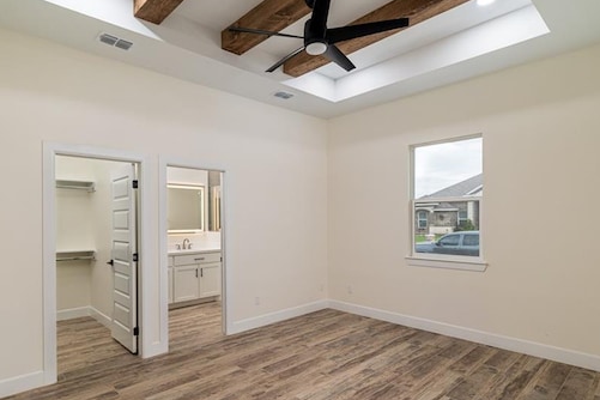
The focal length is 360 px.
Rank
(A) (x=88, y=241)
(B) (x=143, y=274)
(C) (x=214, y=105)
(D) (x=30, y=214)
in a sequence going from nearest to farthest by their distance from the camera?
(D) (x=30, y=214) → (B) (x=143, y=274) → (C) (x=214, y=105) → (A) (x=88, y=241)

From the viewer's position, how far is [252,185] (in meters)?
4.89

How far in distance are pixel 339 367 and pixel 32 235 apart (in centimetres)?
312

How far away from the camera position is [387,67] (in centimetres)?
463

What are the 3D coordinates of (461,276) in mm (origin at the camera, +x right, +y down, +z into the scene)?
(1965, 941, 4463)

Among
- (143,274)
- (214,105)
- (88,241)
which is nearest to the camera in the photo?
(143,274)

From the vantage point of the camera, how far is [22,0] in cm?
266

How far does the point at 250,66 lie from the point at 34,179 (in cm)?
247

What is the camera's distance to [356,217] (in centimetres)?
555

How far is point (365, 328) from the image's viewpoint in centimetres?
476

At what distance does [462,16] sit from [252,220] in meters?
3.28

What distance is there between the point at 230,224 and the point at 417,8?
10.0 ft

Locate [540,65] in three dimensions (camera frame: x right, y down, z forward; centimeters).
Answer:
(252, -141, 401)

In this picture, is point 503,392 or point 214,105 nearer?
point 503,392

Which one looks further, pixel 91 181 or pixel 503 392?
pixel 91 181

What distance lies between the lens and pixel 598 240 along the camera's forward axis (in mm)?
3608

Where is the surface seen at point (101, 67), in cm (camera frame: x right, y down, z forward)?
(-201, -133, 353)

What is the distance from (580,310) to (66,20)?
5.44 meters

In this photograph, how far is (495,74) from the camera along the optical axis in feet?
14.1

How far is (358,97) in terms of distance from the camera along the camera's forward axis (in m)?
5.01

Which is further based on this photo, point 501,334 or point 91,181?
point 91,181

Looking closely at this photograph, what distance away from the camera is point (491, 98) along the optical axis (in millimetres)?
4313

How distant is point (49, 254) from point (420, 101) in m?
4.63
